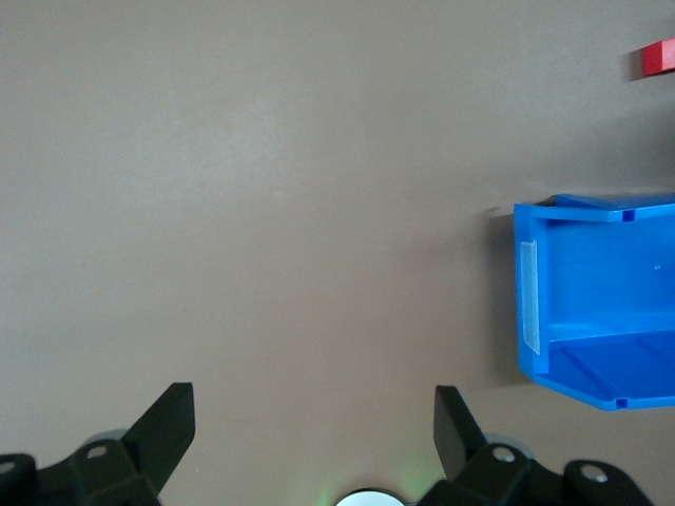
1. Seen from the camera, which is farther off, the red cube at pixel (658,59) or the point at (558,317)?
point at (558,317)
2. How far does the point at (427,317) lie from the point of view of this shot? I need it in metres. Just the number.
0.629
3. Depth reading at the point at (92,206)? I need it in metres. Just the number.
0.618
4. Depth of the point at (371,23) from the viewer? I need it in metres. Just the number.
0.551
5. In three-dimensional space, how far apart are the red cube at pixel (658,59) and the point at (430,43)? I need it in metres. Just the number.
0.288
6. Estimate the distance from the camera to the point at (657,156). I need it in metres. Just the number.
0.558
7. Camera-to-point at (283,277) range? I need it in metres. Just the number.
0.631
